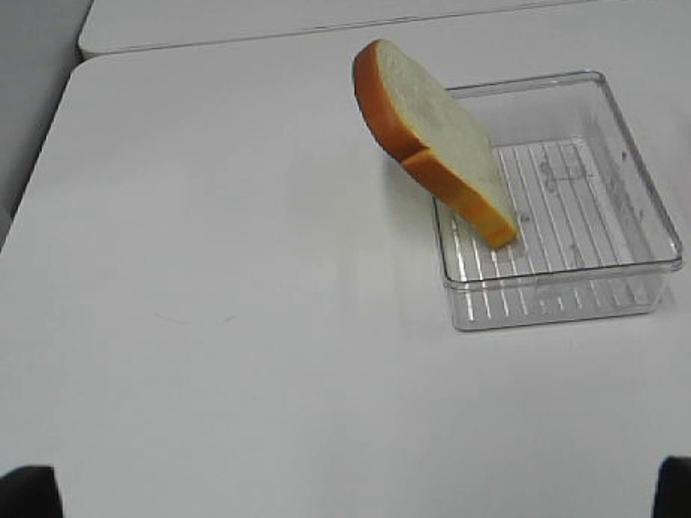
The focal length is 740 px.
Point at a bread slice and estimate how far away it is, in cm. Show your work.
Location: (416, 120)
Opposite edges: (355, 59), (516, 221)
Size in the image = √((516 - 355)² + (221 - 59)²) = 228 px
Actual size ≈ 14.5 cm
Distance from the camera = focal length × actual size / size in the image = 740 × 14.5 / 228 = 47.1 cm
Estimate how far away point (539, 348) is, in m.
0.434
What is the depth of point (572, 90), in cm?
52.5
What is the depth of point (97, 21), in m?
0.737
